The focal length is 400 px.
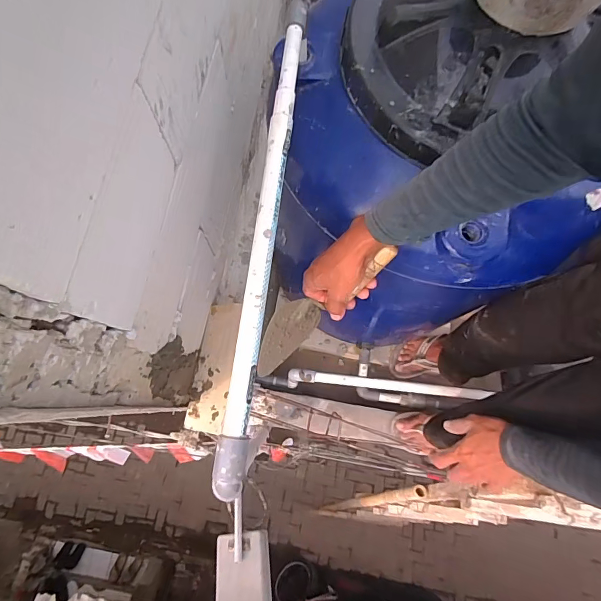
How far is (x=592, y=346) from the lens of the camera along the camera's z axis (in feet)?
2.001

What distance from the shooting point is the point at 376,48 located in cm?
57.7

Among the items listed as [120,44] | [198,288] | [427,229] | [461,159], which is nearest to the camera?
[461,159]

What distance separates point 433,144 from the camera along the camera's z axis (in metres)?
0.548

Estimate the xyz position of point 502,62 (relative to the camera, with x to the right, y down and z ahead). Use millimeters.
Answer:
(256, -306, 523)

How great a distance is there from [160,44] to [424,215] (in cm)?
41.0

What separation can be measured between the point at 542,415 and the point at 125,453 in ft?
4.936

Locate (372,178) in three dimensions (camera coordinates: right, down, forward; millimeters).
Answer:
(104, -184, 601)

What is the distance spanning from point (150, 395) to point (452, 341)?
86.7cm

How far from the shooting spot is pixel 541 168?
1.246ft

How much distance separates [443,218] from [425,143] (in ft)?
0.537

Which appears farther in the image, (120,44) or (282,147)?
(120,44)

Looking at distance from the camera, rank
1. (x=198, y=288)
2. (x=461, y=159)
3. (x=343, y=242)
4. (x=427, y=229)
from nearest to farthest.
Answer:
(x=461, y=159) < (x=427, y=229) < (x=343, y=242) < (x=198, y=288)

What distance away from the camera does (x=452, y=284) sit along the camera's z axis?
2.136 feet

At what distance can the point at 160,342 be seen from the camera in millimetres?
745

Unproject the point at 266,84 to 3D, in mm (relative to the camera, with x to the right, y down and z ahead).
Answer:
(-112, -685, 1238)

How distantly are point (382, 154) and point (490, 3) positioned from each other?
0.221 m

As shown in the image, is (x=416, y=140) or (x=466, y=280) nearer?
(x=416, y=140)

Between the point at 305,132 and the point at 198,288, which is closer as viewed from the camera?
the point at 305,132

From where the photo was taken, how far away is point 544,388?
62.1 centimetres

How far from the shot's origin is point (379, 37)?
57.5cm

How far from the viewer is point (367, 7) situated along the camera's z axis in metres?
0.587

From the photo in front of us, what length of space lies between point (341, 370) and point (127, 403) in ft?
2.833
